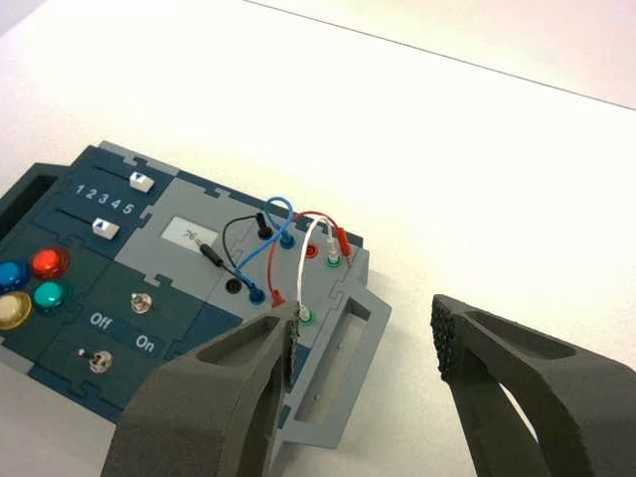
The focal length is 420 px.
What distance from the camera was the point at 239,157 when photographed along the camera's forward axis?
0.546 m

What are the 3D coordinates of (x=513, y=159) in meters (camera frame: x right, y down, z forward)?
(0.244, -0.099, 0.512)

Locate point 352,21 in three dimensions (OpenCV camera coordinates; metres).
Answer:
(0.053, -0.334, 0.643)

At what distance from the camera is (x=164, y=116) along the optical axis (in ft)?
1.931

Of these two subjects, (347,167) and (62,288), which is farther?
(347,167)

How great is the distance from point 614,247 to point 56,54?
816 millimetres

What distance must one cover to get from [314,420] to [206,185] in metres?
0.246

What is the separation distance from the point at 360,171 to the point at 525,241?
0.684ft

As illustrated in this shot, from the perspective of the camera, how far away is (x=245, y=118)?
22.65 inches

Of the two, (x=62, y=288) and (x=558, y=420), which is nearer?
(x=558, y=420)

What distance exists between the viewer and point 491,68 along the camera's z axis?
58.9 centimetres

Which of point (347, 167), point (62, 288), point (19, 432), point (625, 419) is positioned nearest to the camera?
point (625, 419)

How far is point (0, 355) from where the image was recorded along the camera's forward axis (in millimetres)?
356

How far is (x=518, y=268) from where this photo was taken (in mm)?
445

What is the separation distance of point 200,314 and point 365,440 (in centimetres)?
18.7

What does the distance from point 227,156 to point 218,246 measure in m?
0.197

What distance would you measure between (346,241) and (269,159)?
0.767 feet

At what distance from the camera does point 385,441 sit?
0.381m

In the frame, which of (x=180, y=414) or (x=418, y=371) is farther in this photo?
(x=418, y=371)

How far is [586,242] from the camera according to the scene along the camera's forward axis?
0.453 metres

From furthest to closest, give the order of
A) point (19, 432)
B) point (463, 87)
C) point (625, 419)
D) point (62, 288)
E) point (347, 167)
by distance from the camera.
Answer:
point (463, 87) > point (347, 167) > point (19, 432) > point (62, 288) > point (625, 419)

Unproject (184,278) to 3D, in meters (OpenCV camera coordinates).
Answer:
(-0.116, 0.035, 0.375)

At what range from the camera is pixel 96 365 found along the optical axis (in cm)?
34.2
